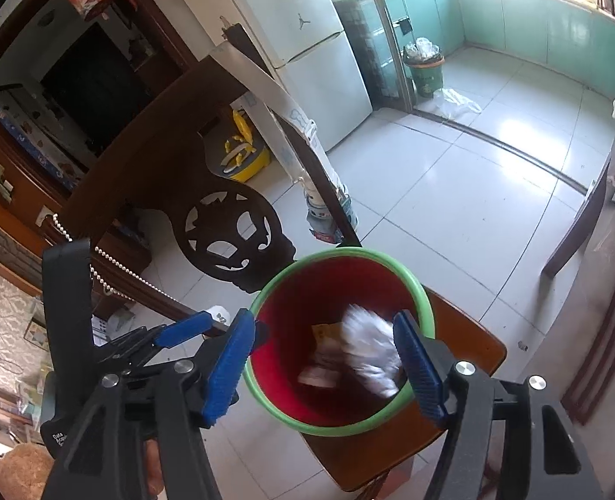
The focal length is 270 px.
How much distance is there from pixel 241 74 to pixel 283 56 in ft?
3.22

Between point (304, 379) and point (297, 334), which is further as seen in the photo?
point (297, 334)

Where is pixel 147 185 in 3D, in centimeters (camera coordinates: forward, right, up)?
(32.7, -22.9, 9.1)

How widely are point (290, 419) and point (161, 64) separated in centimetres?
278.2

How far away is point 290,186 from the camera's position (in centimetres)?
149.3

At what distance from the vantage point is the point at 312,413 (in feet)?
0.99

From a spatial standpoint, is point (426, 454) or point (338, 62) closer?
point (426, 454)

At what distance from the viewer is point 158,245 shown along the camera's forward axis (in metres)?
1.90

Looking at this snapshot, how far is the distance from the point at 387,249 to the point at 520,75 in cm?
186.8

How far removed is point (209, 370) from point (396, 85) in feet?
5.72

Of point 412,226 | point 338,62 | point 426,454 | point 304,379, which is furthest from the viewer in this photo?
point 338,62

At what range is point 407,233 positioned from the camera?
1054 mm

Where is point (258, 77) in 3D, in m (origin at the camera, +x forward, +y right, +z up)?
(0.303, -0.069, 0.232)

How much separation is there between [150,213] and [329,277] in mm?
2451

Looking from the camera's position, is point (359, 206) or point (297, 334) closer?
point (297, 334)

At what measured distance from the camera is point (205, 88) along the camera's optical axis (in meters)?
0.29

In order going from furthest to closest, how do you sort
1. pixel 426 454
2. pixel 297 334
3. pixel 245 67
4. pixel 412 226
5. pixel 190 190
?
pixel 412 226 → pixel 426 454 → pixel 297 334 → pixel 190 190 → pixel 245 67

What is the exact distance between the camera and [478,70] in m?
1.40

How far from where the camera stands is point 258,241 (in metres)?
0.46

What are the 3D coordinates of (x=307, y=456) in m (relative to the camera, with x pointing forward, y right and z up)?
(0.768, -0.011, -0.756)

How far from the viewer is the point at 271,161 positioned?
1685 mm

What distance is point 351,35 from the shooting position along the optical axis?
47.46 inches

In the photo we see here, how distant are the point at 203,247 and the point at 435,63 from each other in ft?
5.50
